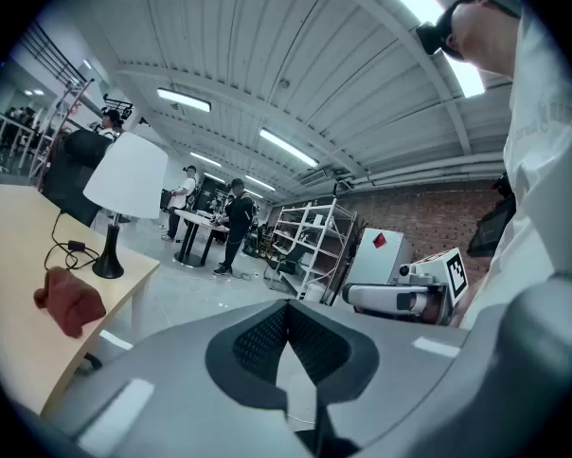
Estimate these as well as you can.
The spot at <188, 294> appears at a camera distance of 1.42m.
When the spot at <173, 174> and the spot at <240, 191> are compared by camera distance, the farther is the spot at <173, 174>.
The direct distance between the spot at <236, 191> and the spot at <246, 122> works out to 1.79m.
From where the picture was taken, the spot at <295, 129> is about 2.17m away.
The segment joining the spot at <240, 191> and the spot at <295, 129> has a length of 1.43m.
